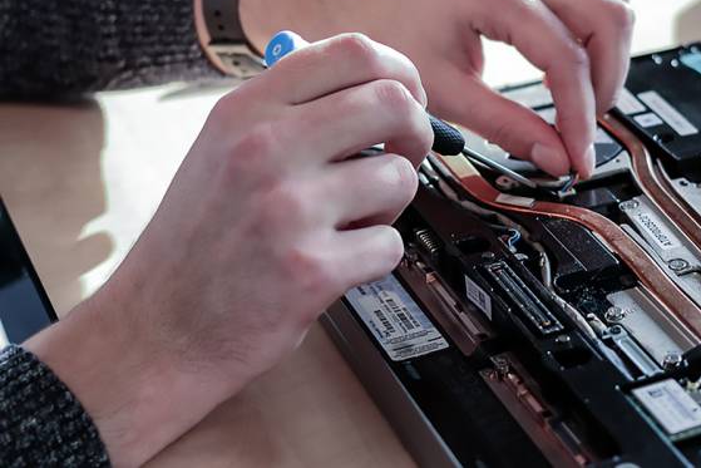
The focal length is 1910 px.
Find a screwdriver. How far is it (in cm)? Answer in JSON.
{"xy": [440, 129], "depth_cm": 75.0}
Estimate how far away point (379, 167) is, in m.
0.688
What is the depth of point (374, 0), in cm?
84.9
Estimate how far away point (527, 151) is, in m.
0.795
